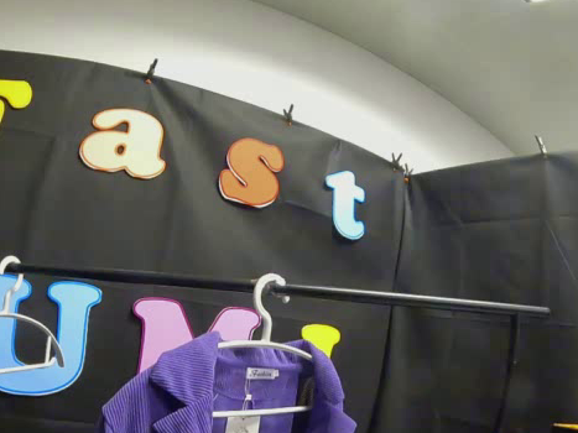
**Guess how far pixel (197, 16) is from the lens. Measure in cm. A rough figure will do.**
157 cm

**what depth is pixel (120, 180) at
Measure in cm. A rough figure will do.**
92 cm

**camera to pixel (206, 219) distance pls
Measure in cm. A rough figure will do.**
101 cm

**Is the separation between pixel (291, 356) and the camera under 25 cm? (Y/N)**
N

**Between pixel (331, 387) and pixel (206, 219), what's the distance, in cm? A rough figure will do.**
65 cm

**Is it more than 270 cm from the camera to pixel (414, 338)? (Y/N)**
N

